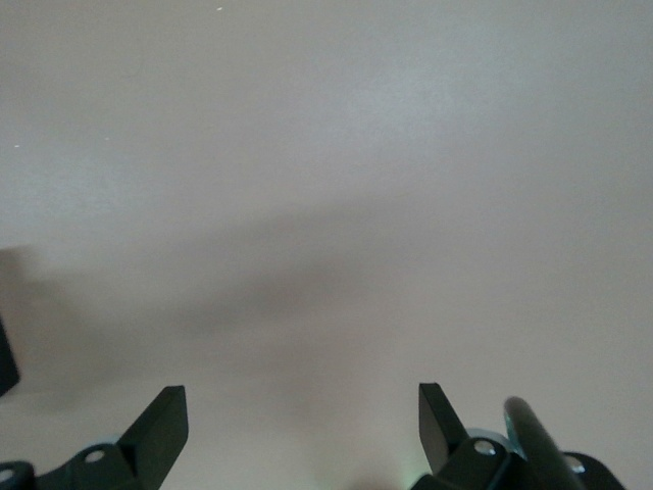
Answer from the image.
camera to the surface at (35, 475) distance pls
0.103 m
camera to the surface at (230, 67) distance pls
0.530 m
camera to the surface at (298, 421) distance pls
0.647 m
camera to the surface at (374, 114) distance pls
0.532 m
camera to the surface at (524, 89) distance pls
0.513 m
camera to the surface at (544, 380) distance pls
0.605 m
Distance of the surface at (207, 250) from the lens?
0.590 m
